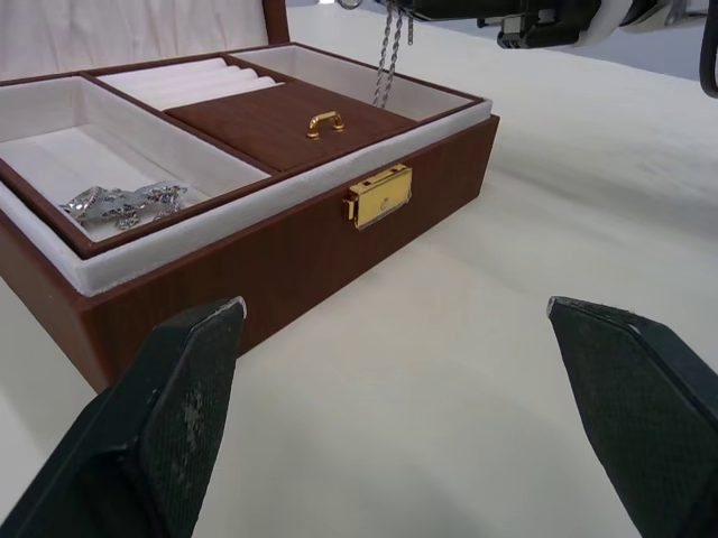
Pick the nearer of the spot at (644,209) and the spot at (316,100).
(A) the spot at (316,100)
(B) the spot at (644,209)
A

Report the point-to-point distance between the spot at (436,349) and the spot at (316,100).
(A) 128 millimetres
(B) 221 millimetres
A

Please report the distance between the lens and the spot at (693,354).
(A) 224 millimetres
(B) 36 millimetres
(C) 122 millimetres
(D) 66 millimetres
D

What's the camera's distance to the spot at (361,146)?
(A) 171 millimetres
(B) 35 millimetres
(C) 101 millimetres
(D) 60 millimetres
A

What's the depth of the spot at (647,280) in this frame?
(A) 122 millimetres
(B) 686 millimetres
(C) 216 millimetres
(D) 385 millimetres
C

Calculate the distance from the spot at (703,226) to the spot at (361,146).
(A) 1102 millimetres
(B) 232 millimetres
(C) 106 millimetres
(D) 505 millimetres
B

Please identify which of the spot at (703,226) and the spot at (436,349) is nearest the camera.
(A) the spot at (436,349)
(B) the spot at (703,226)
A

